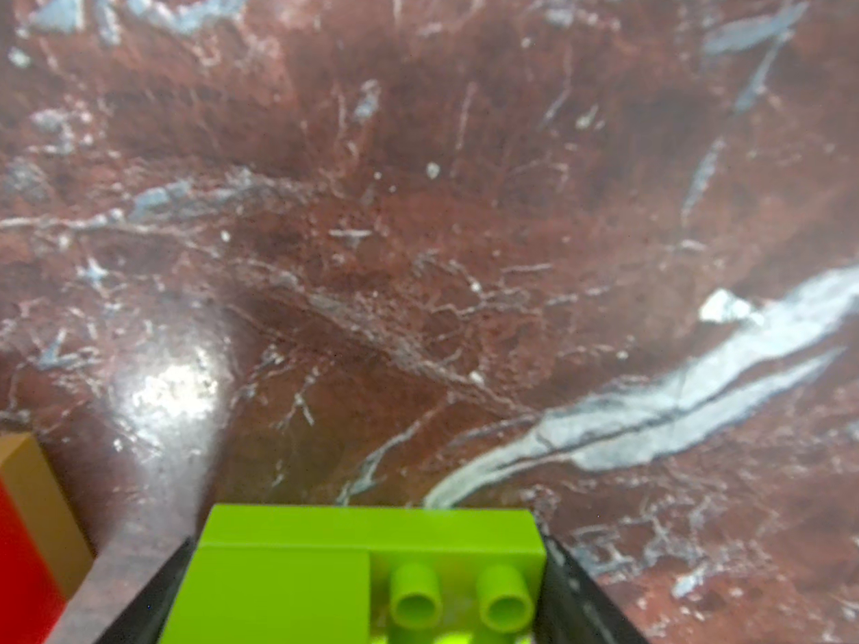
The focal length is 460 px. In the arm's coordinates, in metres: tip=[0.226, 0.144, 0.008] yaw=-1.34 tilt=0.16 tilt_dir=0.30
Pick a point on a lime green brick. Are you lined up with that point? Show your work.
Lime green brick: pixel (281, 592)
Going straight down, the gripper lands at: (369, 559)
Offset right in the image ≈ -0.014 m
Offset up in the image ≈ 0.010 m (as if seen from straight overhead; perspective puts the point's pixel below the landing spot)
Image right, in the arm's axes = (cos(yaw), sin(yaw)) = (cos(-1.34), sin(-1.34)) = (0.229, -0.973)
Image up, in the arm's axes = (-sin(yaw), cos(yaw)) = (0.973, 0.229)
Move = offset right * image right + offset up * image up = -0.014 * (0.229, -0.973) + 0.010 * (0.973, 0.229) = (0.007, 0.016) m
Target = tip + move = (0.226, 0.144) + (0.007, 0.016) = (0.233, 0.160) m
Distance to move = sqrt(0.007^2 + 0.016^2) = 0.017 m
Lined up (within 0.02 m)? 0.017 < 0.02, so yes
